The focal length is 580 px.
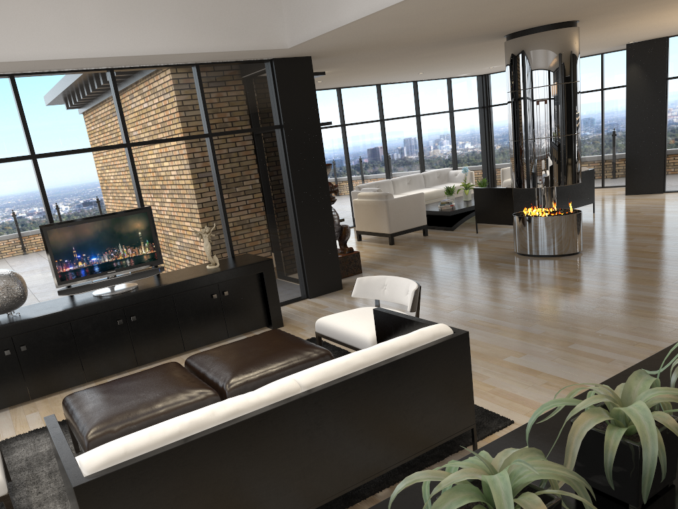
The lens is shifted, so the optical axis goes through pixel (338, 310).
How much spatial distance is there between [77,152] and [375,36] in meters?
3.10

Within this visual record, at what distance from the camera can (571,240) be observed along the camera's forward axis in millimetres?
7371

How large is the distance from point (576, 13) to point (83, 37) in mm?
4895

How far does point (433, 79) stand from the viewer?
1263 cm

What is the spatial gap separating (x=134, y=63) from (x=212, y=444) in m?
4.38

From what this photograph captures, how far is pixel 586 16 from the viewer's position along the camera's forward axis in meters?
6.53

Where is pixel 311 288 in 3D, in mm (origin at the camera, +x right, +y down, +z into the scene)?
(-334, -266, 7108)

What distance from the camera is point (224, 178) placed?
20.9ft

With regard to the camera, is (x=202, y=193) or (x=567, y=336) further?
(x=202, y=193)

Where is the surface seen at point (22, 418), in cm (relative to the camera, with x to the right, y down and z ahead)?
(-257, 88, 476)

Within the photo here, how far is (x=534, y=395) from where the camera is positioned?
13.0 ft

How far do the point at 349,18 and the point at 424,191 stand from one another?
7286 millimetres

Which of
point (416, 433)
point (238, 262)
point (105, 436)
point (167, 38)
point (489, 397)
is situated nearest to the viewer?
point (416, 433)

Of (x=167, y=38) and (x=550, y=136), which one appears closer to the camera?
(x=167, y=38)

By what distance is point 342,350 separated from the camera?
522 centimetres

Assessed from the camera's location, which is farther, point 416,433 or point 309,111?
point 309,111

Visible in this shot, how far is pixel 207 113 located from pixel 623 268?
4.87m

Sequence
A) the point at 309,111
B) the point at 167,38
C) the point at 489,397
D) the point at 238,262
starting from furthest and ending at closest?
the point at 309,111, the point at 238,262, the point at 167,38, the point at 489,397

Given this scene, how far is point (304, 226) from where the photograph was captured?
6913 mm

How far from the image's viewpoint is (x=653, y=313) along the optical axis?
16.8 ft

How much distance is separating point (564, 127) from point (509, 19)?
1607 mm

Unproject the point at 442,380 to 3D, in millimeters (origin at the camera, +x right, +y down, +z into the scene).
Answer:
(551, 373, 3106)

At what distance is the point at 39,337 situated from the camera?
499 centimetres
